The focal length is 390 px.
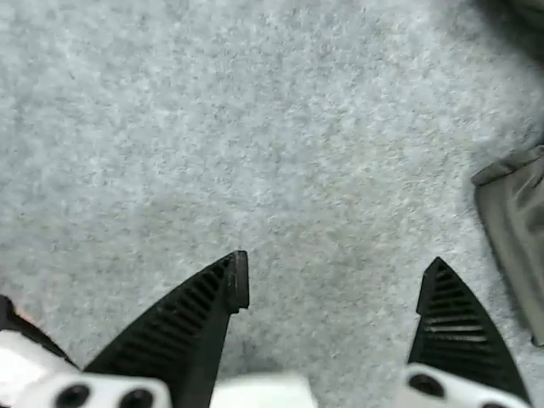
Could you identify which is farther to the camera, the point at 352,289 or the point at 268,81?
the point at 352,289

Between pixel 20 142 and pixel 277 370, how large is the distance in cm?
19.6

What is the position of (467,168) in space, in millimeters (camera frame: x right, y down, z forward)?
(105, -16, 199)

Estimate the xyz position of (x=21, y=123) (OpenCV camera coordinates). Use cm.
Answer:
(-11.2, -3.5, 18.1)

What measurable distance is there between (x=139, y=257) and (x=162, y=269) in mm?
14

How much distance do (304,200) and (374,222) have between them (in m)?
0.041

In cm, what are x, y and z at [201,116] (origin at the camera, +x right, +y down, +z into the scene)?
(-2.9, -3.9, 18.3)

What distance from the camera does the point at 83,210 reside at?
0.199 m

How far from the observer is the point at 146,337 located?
0.296ft

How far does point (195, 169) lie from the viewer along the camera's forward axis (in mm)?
193

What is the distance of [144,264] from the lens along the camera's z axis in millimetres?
213

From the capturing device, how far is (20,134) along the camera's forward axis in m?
0.182

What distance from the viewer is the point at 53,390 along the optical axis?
71 mm

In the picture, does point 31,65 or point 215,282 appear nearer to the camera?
point 215,282

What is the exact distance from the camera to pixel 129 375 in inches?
3.14

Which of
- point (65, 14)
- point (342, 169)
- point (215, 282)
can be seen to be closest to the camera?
point (215, 282)

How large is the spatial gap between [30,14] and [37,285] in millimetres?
139

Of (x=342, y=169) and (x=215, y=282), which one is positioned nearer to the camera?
(x=215, y=282)

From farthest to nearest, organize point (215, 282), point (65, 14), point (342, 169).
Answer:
point (342, 169) → point (65, 14) → point (215, 282)

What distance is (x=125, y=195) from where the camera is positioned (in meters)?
0.197

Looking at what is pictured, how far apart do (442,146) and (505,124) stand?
32mm

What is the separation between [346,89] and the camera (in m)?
0.181

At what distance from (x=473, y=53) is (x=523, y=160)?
0.058m
